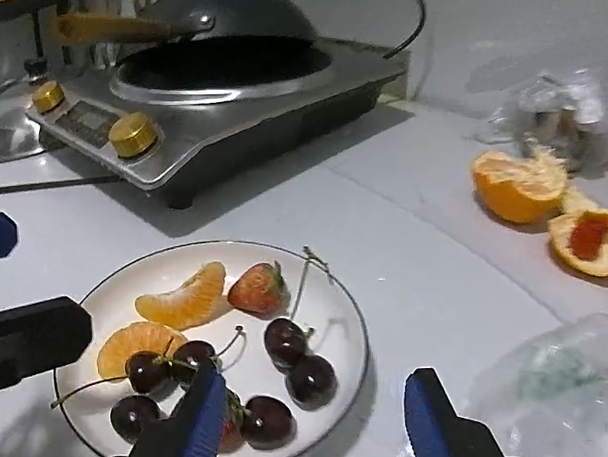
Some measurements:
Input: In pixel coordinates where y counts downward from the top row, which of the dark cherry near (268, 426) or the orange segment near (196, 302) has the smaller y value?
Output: The orange segment
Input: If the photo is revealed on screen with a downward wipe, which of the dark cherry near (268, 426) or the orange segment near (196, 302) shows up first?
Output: The orange segment
